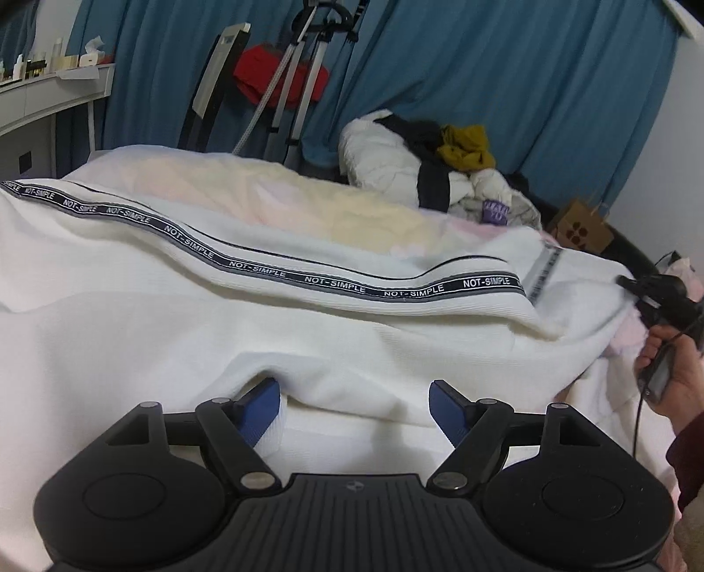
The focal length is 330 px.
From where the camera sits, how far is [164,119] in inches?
47.58

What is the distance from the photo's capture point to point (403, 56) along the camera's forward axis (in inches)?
45.28

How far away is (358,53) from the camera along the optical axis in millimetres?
1134

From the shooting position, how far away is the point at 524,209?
112.2 centimetres

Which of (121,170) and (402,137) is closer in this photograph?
(121,170)

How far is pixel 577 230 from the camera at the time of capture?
145.0cm

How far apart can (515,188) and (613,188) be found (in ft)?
3.251

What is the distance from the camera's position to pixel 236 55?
78.6 centimetres

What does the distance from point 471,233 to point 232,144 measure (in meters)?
1.188

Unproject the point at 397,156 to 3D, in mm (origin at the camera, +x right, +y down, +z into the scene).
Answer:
(138, -511, 1066)

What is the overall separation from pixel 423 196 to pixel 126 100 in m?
1.460

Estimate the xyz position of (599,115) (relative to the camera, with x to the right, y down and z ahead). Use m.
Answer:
(1.345, -1.055, 1.260)

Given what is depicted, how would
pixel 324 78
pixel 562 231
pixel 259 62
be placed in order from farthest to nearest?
pixel 562 231 → pixel 324 78 → pixel 259 62

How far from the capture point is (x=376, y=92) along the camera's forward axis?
1.254m

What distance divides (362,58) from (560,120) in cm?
104.1

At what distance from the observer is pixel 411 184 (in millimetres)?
1014

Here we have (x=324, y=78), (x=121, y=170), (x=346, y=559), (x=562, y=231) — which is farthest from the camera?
(x=562, y=231)

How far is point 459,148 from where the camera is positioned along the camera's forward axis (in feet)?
3.669

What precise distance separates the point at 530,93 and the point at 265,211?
1.578 metres

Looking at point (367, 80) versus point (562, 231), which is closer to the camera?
point (367, 80)

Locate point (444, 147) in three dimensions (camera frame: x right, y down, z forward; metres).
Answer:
(0.321, -0.582, 1.108)

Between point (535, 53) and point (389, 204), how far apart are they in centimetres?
143.5
